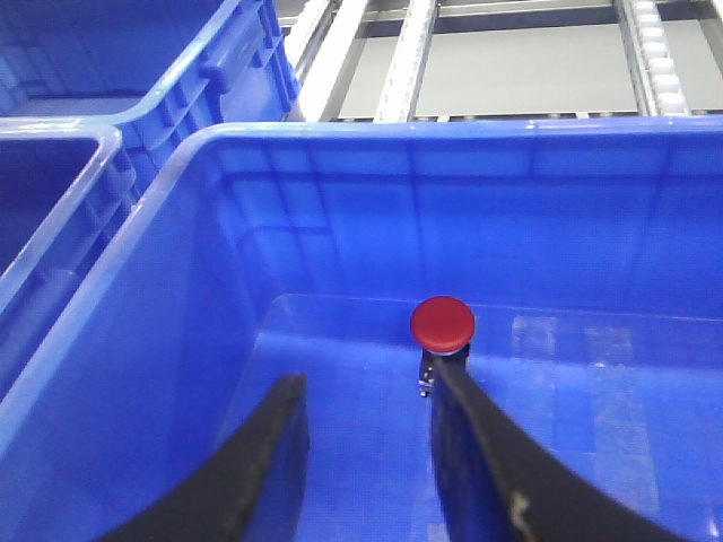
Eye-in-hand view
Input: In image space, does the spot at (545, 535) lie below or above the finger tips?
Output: Below.
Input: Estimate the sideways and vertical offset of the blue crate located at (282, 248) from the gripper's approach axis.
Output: 5.7 centimeters left, then 6.4 centimeters down.
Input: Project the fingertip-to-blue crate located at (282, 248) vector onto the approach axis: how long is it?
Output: Approx. 28.4 centimeters.
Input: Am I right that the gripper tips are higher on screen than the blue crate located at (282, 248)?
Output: No.
